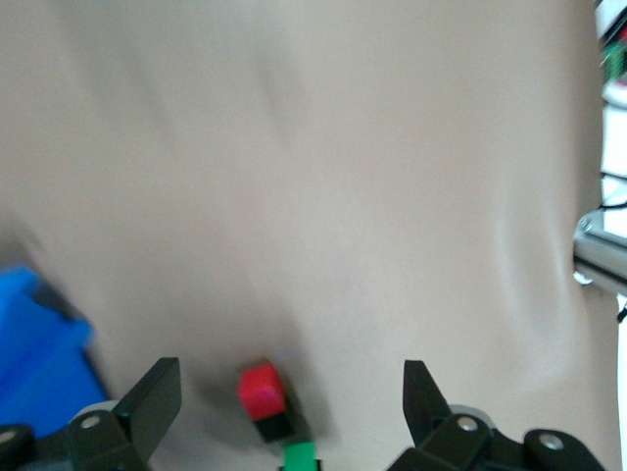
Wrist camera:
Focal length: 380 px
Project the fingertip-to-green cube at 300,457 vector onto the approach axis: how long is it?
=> 24.5 cm
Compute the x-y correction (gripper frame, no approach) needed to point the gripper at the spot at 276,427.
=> 3.3 cm left, then 15.8 cm down
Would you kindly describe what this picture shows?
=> A robot gripper's black fingers are seen over a pale beige surface with a red block, a partly visible green block and an angular blue object, with a metal bar at the right edge.
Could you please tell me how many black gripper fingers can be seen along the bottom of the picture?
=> There are two black gripper fingers.
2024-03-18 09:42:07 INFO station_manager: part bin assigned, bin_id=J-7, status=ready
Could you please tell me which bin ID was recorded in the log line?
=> The bin ID recorded is J-7.
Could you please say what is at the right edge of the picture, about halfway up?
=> It is a silver-coloured metal bar.
